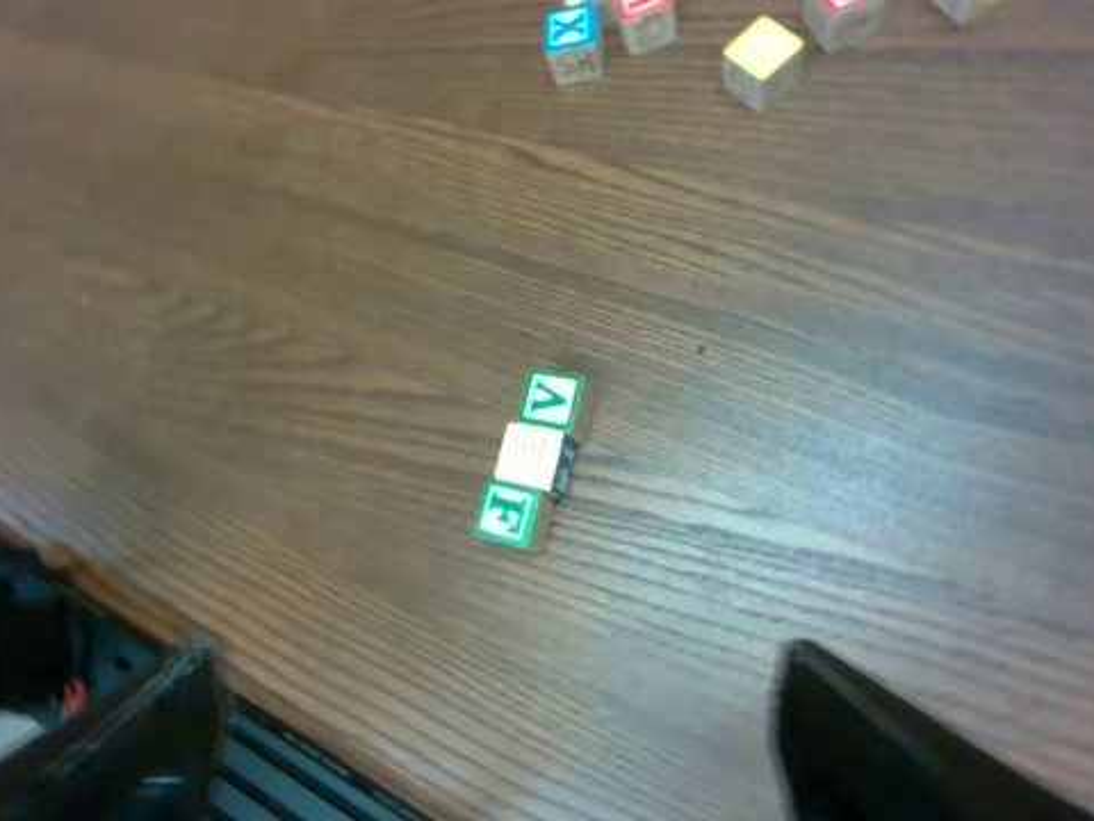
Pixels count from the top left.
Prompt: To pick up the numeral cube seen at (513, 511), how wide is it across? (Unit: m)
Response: About 0.035 m

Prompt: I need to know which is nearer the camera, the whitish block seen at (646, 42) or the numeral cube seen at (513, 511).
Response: The numeral cube

